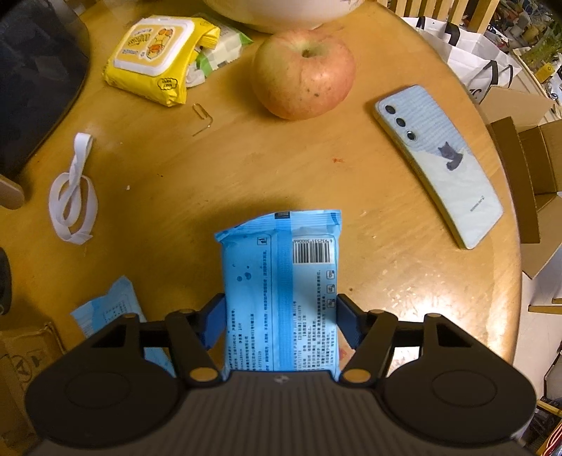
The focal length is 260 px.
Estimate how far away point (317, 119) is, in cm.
20.4
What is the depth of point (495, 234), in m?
0.195
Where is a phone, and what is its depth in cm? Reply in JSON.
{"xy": [439, 165], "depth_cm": 18.9}
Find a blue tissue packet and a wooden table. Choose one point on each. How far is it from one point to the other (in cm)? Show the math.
Blue tissue packet: at (281, 280), depth ~ 13.2 cm
Wooden table: at (211, 169), depth ~ 19.8 cm
Difference across the image ~ 9.4 cm
Depth difference = 19.8 - 13.2 = 6.6 cm
Total distance = sqrt(difference across the image**2 + depth difference**2) = sqrt(9.4**2 + 6.6**2) = 11.5 cm
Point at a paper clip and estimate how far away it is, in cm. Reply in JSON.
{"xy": [203, 117], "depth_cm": 20.3}
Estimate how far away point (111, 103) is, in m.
0.206
